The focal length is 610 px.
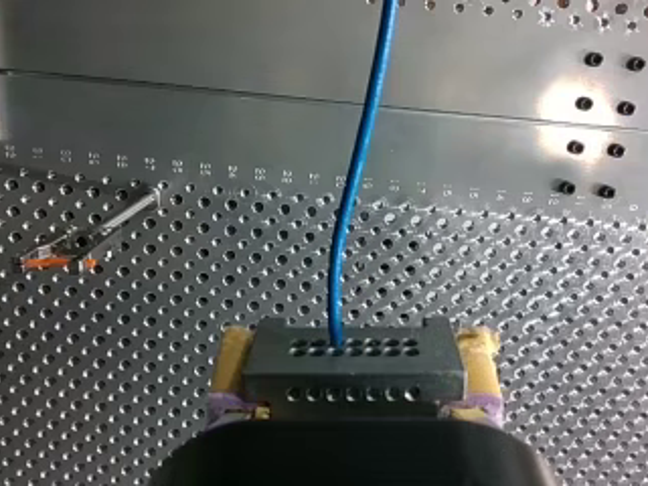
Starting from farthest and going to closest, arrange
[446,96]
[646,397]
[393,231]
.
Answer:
[646,397] → [393,231] → [446,96]

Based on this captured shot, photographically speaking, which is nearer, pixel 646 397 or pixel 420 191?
pixel 420 191

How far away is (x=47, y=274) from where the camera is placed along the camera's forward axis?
47.7cm

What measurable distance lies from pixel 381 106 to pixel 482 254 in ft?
0.447

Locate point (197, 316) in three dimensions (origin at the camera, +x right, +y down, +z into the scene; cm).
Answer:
(-10.0, 5.8, 48.4)

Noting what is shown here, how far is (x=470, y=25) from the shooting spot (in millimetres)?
419

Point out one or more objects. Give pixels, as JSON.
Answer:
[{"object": "blue cable", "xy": [355, 171]}, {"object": "connector", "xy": [353, 375]}]

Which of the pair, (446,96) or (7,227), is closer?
(446,96)

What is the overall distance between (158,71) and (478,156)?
0.234 m

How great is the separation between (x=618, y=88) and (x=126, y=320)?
0.407 metres

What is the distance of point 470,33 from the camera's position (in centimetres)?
42.0

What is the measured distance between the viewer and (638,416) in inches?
19.68

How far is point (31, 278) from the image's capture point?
48.0cm

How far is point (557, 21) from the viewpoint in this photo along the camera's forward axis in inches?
16.38

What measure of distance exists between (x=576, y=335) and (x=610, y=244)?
7.9 centimetres

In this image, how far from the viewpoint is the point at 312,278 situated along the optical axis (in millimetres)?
473

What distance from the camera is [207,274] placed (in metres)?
0.475

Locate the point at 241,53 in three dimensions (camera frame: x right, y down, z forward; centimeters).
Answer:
(-5.6, -13.1, 42.8)
